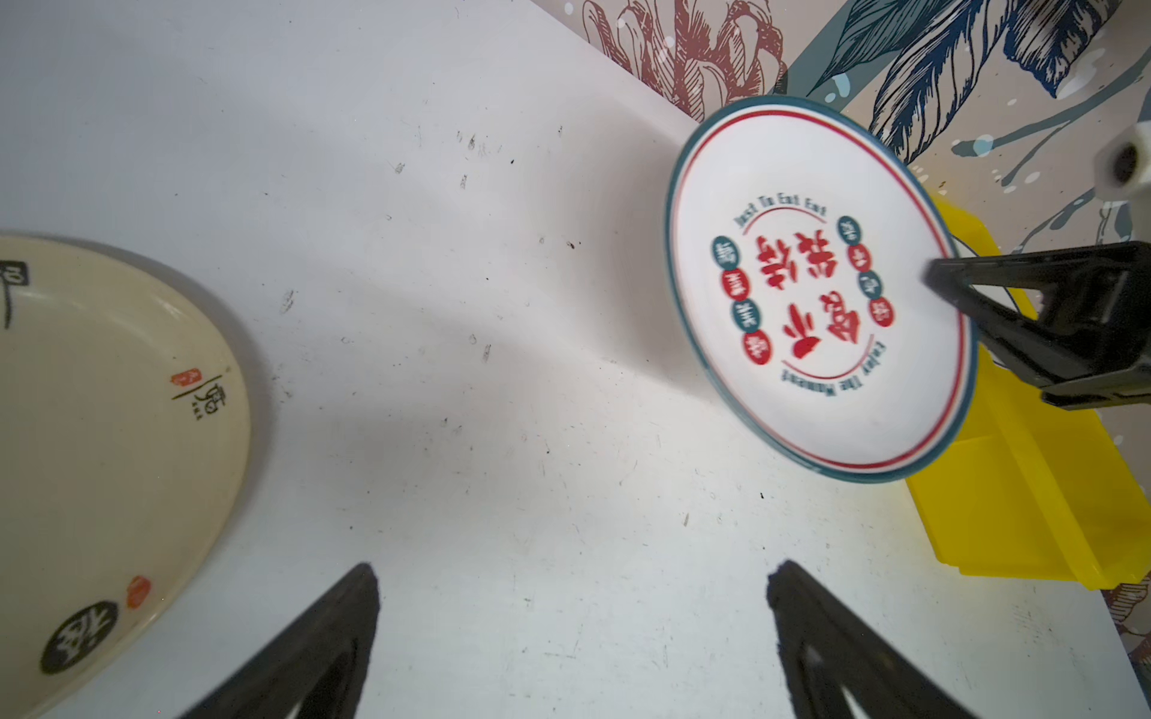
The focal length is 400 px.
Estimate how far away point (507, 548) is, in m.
0.196
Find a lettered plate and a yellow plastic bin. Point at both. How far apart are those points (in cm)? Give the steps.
Lettered plate: at (805, 226), depth ~ 23.6 cm
Yellow plastic bin: at (1033, 505), depth ~ 31.0 cm
Difference in the image plane ~ 28.3 cm
Depth difference = 31.0 - 23.6 = 7.4 cm
Total distance = sqrt(difference in the image plane**2 + depth difference**2) = sqrt(28.3**2 + 7.4**2) = 29.3 cm
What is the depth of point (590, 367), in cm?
26.1
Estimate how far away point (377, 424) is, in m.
0.189
